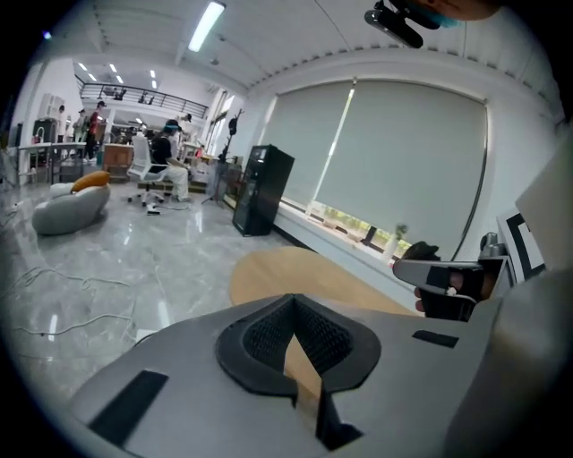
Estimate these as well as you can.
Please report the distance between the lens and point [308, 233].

162.3 cm.

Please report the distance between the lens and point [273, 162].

134.2 cm.

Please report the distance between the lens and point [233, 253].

117.1 cm.

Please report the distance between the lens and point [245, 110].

260.1 cm.

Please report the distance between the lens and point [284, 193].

215.3 cm.

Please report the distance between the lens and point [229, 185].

251.0 cm.

